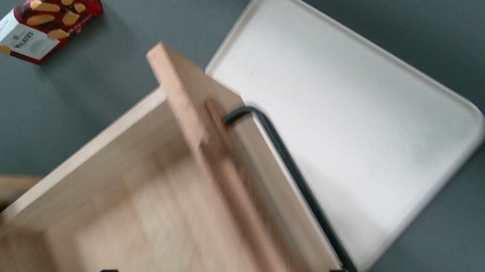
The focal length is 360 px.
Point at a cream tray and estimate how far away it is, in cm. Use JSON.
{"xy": [357, 128], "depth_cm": 49.7}
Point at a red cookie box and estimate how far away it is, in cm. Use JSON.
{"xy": [44, 17], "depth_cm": 63.6}
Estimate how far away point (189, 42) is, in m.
0.606
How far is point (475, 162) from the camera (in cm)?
44.0
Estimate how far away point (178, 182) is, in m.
0.323
